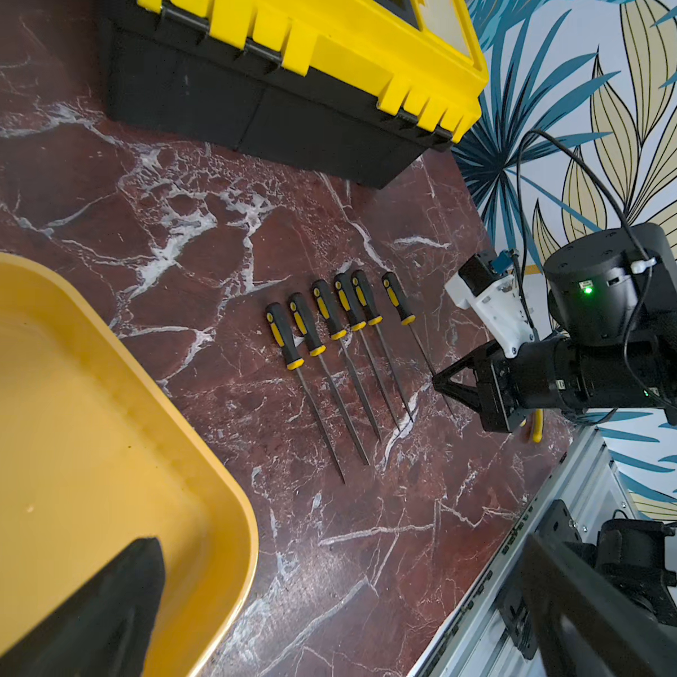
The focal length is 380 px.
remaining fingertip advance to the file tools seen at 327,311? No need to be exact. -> approx. 12 inches
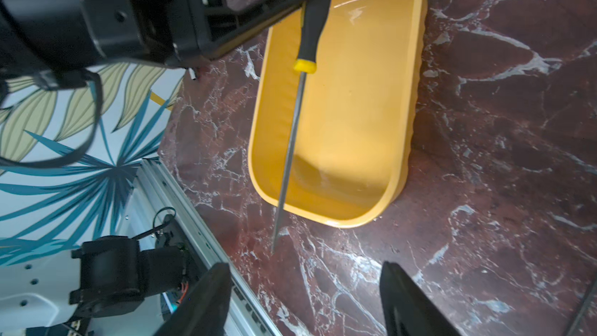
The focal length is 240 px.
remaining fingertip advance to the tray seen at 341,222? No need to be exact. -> approx. 3 inches
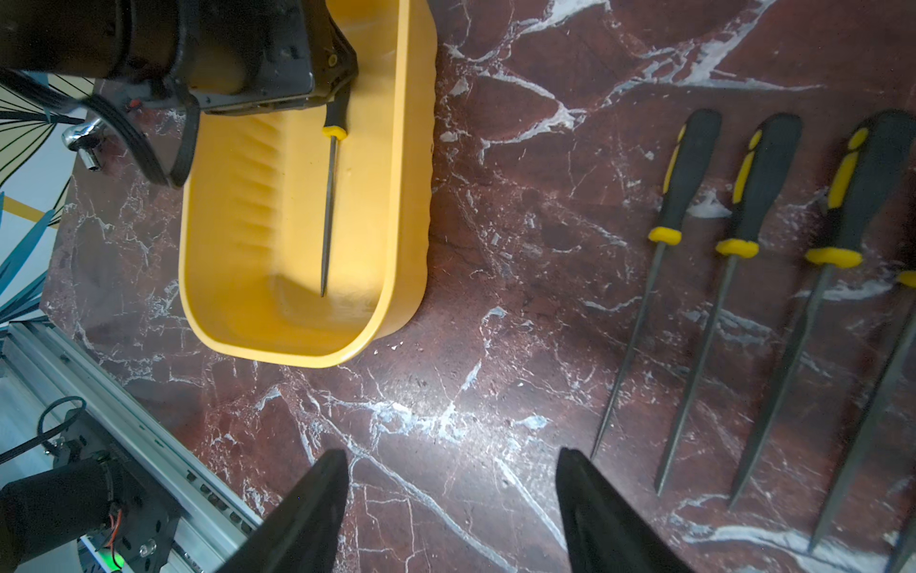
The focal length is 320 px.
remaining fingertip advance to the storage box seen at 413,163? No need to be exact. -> approx. 5 inches
